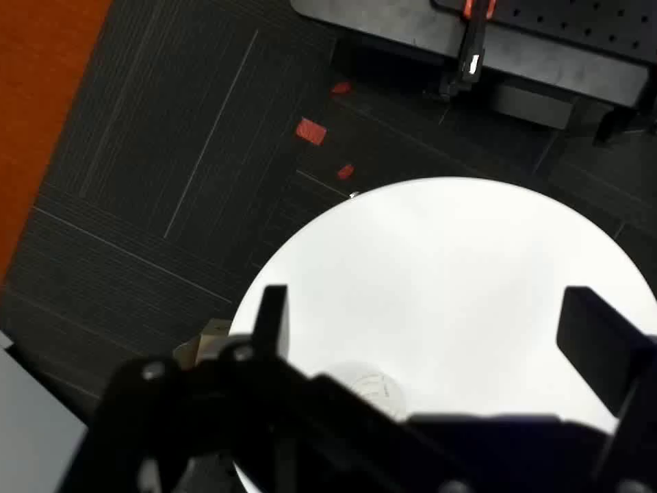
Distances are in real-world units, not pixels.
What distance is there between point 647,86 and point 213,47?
987 millimetres

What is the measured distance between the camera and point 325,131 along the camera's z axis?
133.3 cm

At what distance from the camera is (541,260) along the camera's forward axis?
25.43 inches

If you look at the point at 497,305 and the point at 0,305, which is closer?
the point at 497,305

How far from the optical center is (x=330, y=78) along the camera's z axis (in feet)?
4.29

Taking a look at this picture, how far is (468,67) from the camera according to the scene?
716 mm

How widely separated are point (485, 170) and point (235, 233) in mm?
697

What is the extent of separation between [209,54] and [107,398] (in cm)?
133.7

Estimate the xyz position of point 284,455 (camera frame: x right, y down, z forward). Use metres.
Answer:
(-0.009, 0.041, 0.097)

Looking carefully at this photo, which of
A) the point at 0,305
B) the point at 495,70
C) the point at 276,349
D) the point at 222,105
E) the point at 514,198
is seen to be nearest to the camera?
the point at 276,349

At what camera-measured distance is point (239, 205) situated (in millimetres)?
1366

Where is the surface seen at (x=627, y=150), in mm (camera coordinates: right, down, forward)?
(790, -252, 1330)

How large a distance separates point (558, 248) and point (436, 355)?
208mm

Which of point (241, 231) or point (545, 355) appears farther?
point (241, 231)

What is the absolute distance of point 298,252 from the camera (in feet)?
2.11

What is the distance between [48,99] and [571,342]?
1.48 m

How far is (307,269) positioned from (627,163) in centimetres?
109.8

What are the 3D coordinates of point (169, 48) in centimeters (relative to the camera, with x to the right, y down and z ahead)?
(-41.0, -50.9, 129.7)

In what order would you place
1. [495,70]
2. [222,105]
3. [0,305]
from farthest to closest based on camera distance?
[0,305] > [222,105] > [495,70]

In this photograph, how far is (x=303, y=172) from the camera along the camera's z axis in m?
1.35

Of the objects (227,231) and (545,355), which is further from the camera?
(227,231)

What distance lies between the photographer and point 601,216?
1.35m

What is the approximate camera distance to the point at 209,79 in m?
1.31
